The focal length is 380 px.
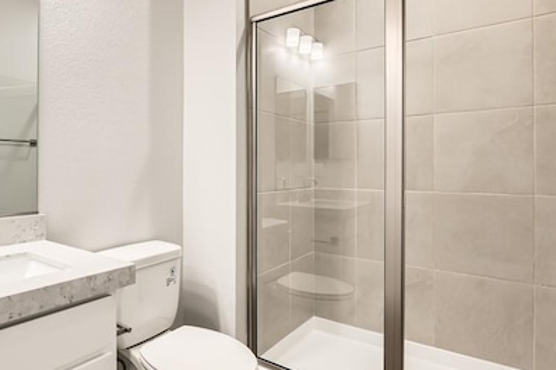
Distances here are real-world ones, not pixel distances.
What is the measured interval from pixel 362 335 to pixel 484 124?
4.05 feet

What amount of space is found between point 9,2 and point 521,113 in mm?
2216

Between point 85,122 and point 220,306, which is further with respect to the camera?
point 220,306

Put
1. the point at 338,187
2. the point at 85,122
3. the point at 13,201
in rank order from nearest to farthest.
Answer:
the point at 13,201, the point at 85,122, the point at 338,187

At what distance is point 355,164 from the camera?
1959 millimetres

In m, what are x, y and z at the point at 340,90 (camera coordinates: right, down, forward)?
(0.31, -0.50, 2.00)

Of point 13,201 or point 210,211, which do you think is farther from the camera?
point 210,211

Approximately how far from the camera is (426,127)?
6.96 ft

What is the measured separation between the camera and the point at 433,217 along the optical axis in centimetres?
215

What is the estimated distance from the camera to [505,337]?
2.02 m

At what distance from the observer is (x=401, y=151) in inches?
61.8

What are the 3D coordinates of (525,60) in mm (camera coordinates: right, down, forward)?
(1158, -593, 1896)

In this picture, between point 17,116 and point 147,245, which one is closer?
point 17,116

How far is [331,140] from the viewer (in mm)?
2047

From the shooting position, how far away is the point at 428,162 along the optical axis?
6.99 ft

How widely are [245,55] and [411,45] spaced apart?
898 millimetres

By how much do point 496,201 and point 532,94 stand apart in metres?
0.53

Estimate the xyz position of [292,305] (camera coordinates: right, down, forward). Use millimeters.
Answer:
(69, 660, 2144)

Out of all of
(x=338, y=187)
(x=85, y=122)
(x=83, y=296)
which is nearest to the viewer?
(x=83, y=296)

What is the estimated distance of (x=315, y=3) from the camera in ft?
5.86

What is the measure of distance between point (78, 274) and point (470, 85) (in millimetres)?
1978

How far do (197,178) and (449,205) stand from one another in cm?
133

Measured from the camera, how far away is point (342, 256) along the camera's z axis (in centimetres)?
212
